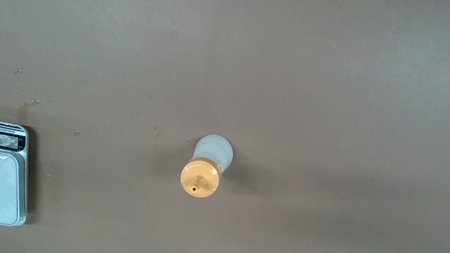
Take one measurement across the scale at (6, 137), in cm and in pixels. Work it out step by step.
Real span ~ 19.6 cm
Opposite edges: (7, 122), (7, 225)
Span in the image = 225 - 122 = 103 px
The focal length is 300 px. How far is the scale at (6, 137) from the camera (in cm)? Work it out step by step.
Distance = focal length * real span / span in the image = 300 * 19.6 / 103 = 57.1 cm
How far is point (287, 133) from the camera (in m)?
0.549
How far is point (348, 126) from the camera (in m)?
0.541
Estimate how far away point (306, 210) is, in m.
0.582
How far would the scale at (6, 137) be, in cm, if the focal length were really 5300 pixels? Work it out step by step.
Distance = focal length * real span / span in the image = 5300 * 19.6 / 103 = 1008.5 cm
